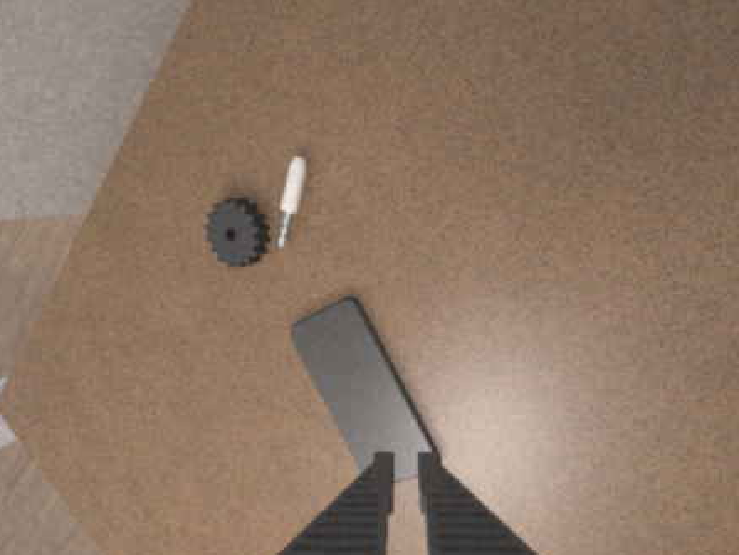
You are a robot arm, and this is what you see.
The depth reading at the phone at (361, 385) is 0.348 metres.
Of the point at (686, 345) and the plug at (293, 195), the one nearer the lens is the point at (686, 345).
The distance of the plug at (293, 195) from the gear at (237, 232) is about 0.060 metres.
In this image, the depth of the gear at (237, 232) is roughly 0.361 metres.
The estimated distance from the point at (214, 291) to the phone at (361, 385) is 0.164 metres.
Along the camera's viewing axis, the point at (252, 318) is 0.394 metres out.
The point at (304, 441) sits 0.398 metres from the camera.
